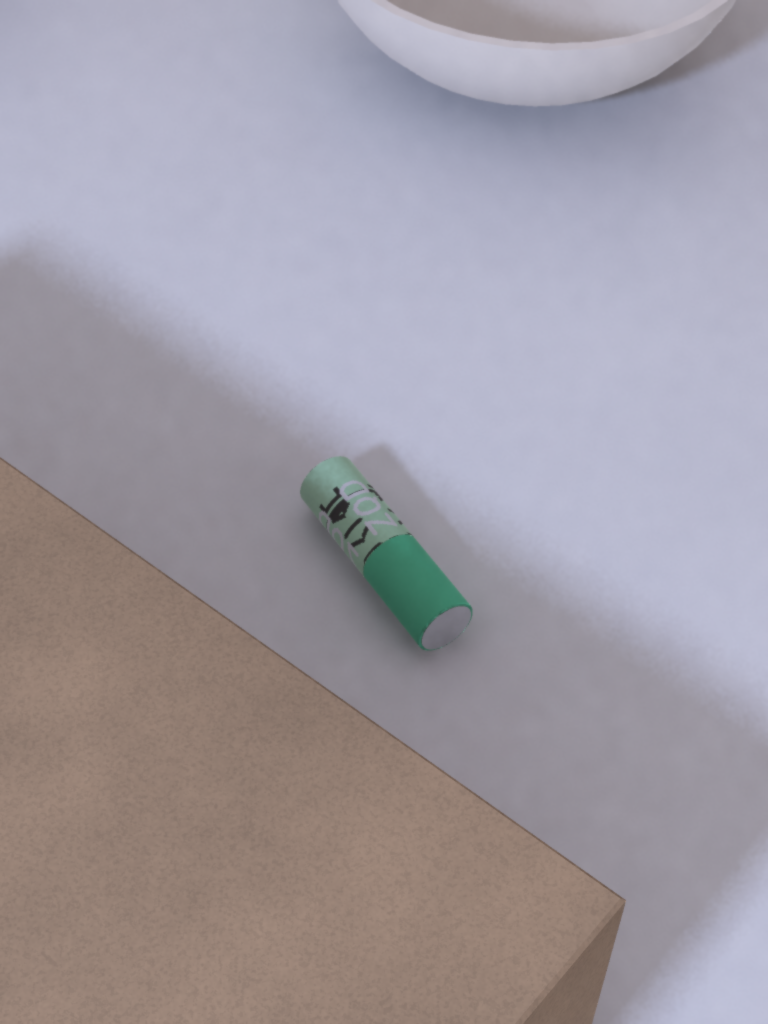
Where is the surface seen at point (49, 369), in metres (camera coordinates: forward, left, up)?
(0.472, 0.082, 0.035)

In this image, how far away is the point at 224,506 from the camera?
44.6 centimetres

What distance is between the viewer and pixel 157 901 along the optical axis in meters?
0.311

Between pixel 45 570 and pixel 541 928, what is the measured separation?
0.113 meters

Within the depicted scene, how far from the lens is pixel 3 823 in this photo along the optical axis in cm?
31.9

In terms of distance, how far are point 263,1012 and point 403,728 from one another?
0.380 feet

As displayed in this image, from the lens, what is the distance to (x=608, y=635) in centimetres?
42.6

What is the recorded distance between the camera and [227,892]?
1.024ft

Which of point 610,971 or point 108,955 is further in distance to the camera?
point 610,971

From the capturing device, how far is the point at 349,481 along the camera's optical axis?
1.422 feet

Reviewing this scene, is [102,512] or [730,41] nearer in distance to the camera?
[102,512]

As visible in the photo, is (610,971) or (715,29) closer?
(610,971)

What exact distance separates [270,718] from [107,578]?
0.043 meters

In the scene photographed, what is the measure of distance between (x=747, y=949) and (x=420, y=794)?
92 mm

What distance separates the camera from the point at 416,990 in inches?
11.91

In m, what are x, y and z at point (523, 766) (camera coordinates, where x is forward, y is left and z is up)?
(0.403, -0.029, -0.053)

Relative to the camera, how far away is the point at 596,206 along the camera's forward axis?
1.705 ft
